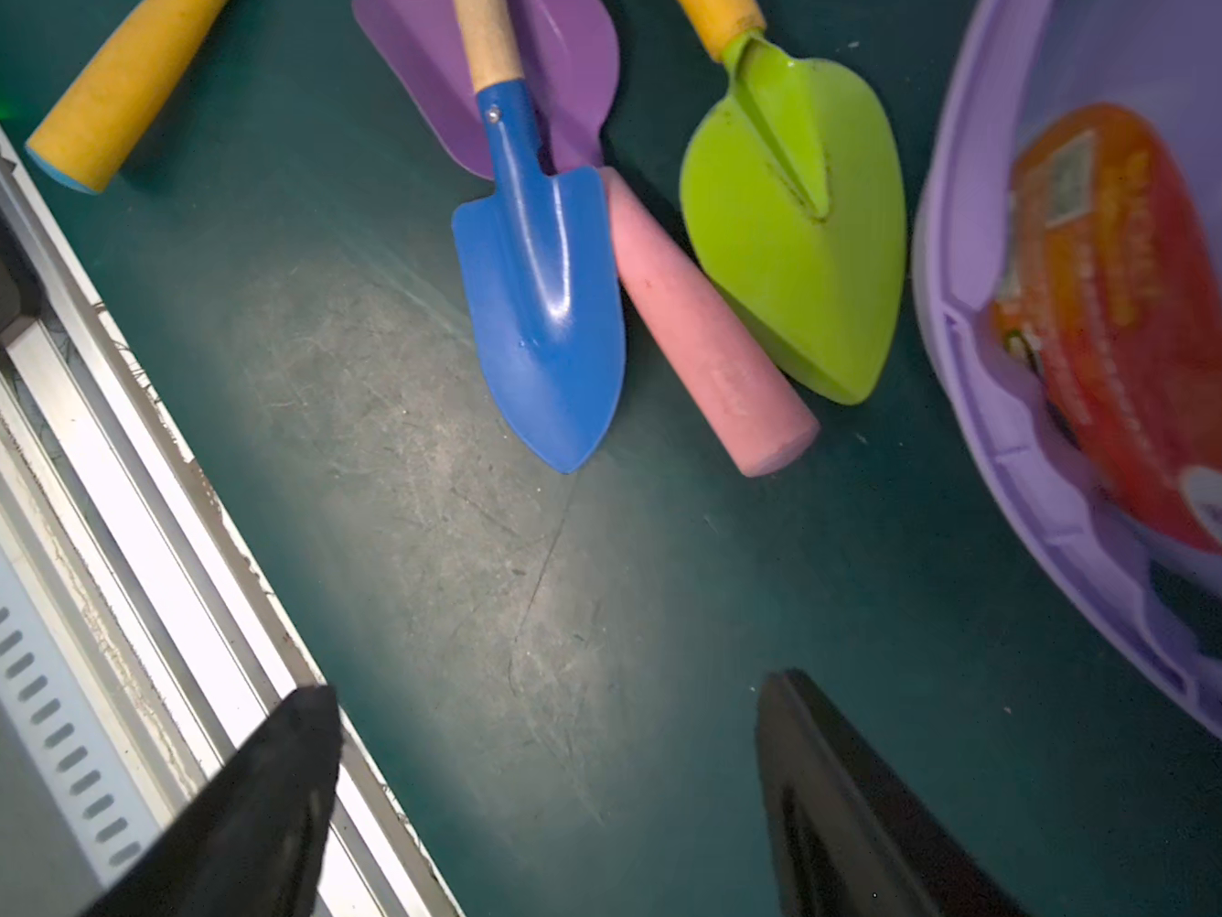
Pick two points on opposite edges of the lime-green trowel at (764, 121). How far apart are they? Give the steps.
True size ~ 5.6 cm
Opposite edges: (691, 140), (874, 94)
Apparent size = sqrt((874 - 691)**2 + (140 - 94)**2) = 189 px
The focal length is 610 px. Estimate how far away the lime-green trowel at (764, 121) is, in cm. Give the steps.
Depth = focal length * true size / apparent size = 610 * 5.6 / 189 = 18.1 cm
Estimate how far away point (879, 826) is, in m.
0.07
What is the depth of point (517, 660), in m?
0.23
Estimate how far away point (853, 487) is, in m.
0.21
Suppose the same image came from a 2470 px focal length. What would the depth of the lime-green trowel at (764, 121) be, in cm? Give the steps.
Depth = focal length * true size / apparent size = 2470 * 5.6 / 189 = 73.2 cm
